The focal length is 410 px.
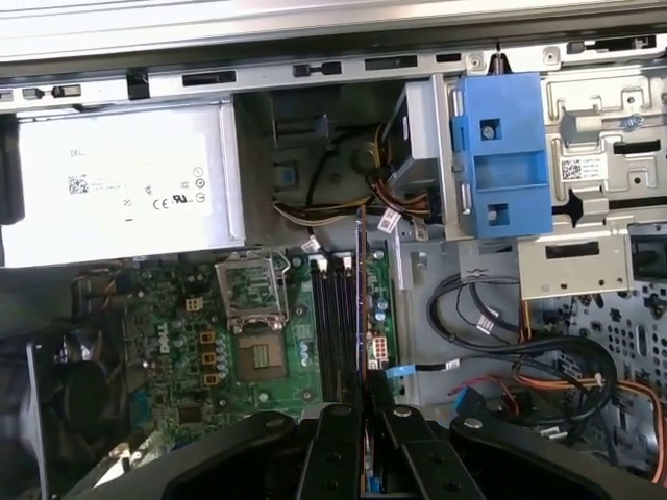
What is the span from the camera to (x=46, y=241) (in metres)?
0.22

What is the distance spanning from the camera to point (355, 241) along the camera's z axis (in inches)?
14.33

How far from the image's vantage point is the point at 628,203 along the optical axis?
215 mm

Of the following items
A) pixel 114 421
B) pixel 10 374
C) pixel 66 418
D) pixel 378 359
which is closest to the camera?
pixel 10 374

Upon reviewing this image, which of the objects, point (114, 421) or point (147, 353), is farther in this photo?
point (147, 353)

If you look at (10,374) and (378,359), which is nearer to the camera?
(10,374)

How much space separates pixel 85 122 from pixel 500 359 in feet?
1.15

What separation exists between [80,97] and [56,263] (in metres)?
0.09

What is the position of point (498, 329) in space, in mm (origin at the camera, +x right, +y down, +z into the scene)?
(146, 67, 365)

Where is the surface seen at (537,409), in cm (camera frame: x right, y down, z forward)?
(17.0, 13.0, 34.2)

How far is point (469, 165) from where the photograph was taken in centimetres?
20.9

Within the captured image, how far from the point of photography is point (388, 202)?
0.32 metres

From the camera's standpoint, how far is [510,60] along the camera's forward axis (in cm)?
20.8

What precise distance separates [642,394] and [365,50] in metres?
0.27

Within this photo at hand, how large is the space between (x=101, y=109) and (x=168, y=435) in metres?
0.28

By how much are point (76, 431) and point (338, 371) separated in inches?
7.65

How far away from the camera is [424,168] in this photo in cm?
24.4

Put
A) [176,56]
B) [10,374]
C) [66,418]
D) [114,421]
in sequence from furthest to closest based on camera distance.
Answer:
[114,421] > [66,418] > [10,374] > [176,56]

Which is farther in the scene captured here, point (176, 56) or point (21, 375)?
point (21, 375)

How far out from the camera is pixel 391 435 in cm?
10.1

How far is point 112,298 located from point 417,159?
0.859 feet

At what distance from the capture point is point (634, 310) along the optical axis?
274mm

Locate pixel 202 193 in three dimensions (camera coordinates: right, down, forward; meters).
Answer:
(-0.069, -0.032, 0.217)
